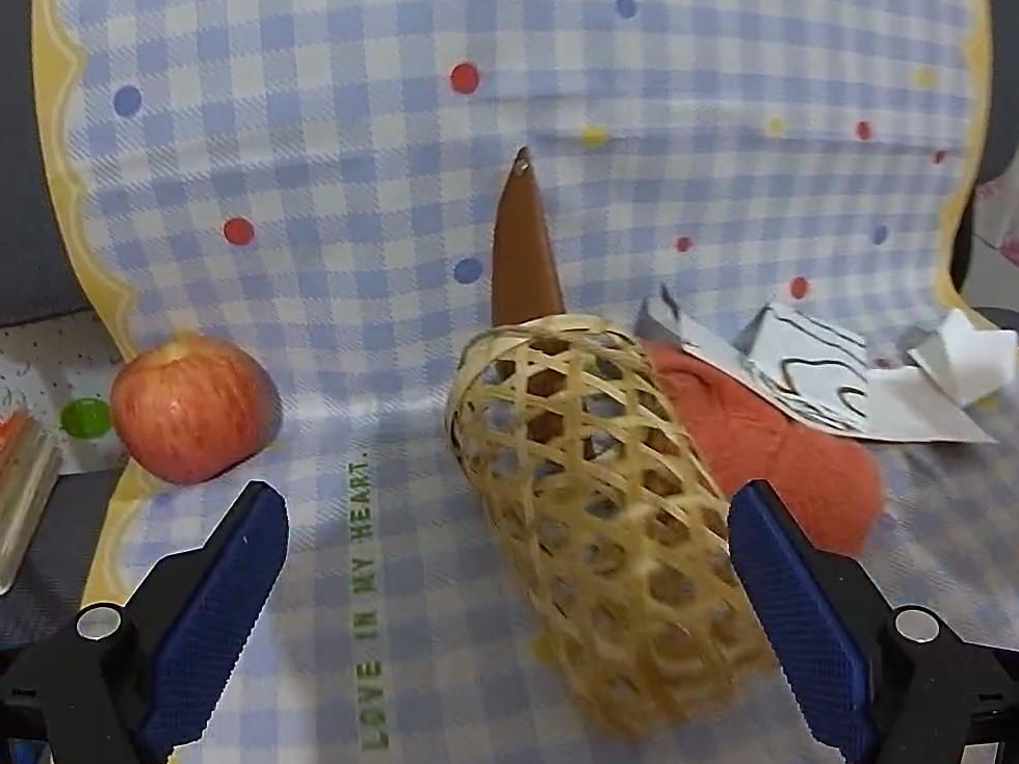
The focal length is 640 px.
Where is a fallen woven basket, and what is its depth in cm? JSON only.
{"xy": [592, 518], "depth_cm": 17.4}
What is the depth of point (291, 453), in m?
0.311
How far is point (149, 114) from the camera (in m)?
0.250
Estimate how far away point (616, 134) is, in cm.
31.0
